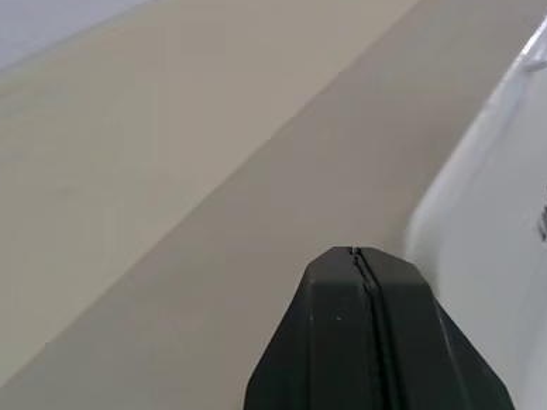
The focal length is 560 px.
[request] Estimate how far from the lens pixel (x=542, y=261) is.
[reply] 0.152 m.
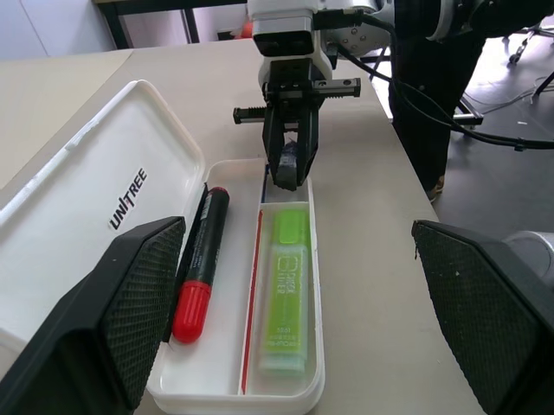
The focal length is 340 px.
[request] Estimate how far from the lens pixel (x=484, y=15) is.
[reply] 0.309 m.
